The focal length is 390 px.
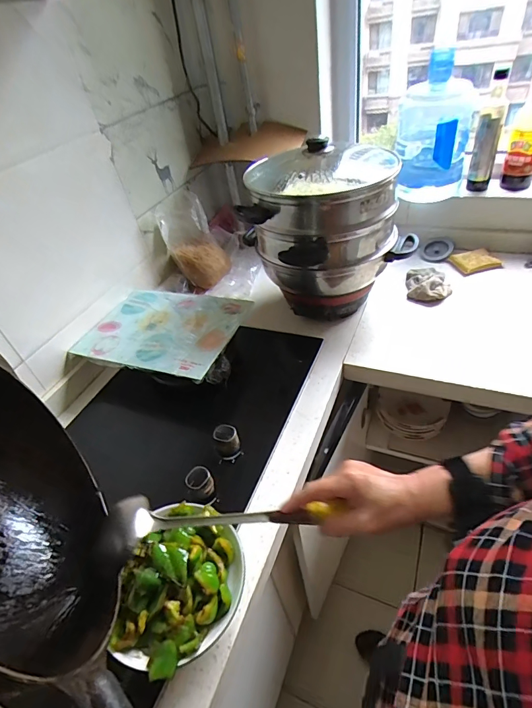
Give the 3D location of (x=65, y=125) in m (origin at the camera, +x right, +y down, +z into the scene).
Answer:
(-0.426, -0.487, 0.823)

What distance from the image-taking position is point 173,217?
3.509ft

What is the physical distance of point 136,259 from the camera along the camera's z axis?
1044 millimetres

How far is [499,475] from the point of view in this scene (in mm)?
361

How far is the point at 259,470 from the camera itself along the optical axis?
0.929 m

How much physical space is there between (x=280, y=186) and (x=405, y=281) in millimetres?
454

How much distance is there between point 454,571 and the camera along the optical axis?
0.258 m

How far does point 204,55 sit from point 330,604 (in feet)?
5.173

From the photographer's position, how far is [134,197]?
3.177 feet

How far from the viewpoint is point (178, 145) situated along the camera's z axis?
1.112 metres

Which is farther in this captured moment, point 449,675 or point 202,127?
point 202,127

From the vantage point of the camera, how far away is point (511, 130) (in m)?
0.916

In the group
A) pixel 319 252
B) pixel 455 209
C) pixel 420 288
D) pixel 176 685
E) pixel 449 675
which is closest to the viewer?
pixel 449 675

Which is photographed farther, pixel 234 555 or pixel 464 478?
pixel 234 555

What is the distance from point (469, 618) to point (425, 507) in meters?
0.153

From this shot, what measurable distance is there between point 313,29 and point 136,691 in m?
1.378

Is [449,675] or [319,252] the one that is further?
[319,252]

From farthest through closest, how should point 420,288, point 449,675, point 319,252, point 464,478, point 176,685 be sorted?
point 420,288, point 319,252, point 176,685, point 464,478, point 449,675

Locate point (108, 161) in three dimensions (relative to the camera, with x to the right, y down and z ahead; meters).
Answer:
(-0.363, -0.443, 0.891)

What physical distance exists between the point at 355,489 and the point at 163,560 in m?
0.281

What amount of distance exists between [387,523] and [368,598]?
0.995m

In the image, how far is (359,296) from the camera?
88.0cm

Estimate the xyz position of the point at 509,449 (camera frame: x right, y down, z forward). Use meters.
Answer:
(0.233, 0.092, 0.371)
